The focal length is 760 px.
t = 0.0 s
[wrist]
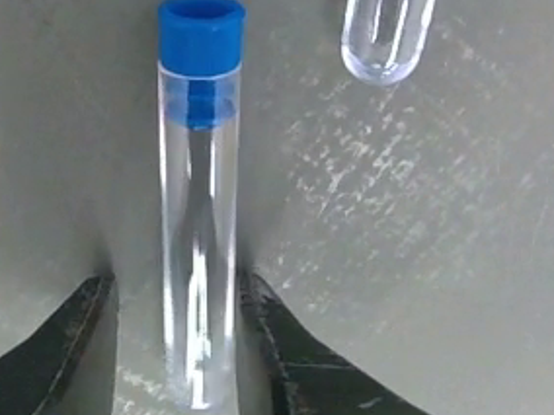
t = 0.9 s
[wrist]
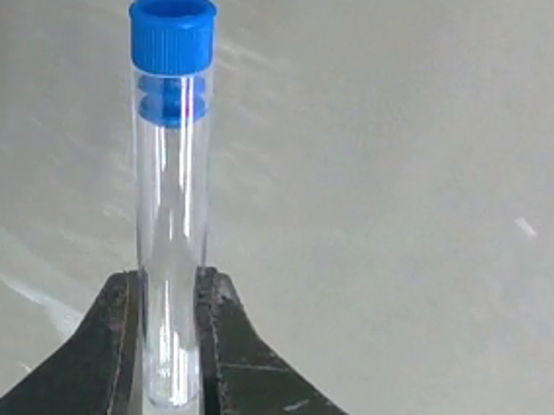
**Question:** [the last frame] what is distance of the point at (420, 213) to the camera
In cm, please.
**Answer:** 27.2

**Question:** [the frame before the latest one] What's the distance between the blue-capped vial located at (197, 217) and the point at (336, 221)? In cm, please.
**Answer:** 2.6

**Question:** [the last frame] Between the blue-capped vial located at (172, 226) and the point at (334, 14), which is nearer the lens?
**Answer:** blue-capped vial located at (172, 226)

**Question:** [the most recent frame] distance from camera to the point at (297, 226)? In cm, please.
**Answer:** 25.0

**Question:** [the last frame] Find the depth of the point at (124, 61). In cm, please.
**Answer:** 20.0

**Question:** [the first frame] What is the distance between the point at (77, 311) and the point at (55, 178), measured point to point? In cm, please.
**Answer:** 2.7

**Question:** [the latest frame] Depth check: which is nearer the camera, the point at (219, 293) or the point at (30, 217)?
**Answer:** point at (219, 293)

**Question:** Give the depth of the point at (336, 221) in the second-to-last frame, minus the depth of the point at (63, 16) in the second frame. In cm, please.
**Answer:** -4.3

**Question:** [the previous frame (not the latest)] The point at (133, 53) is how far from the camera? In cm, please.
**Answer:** 12.1

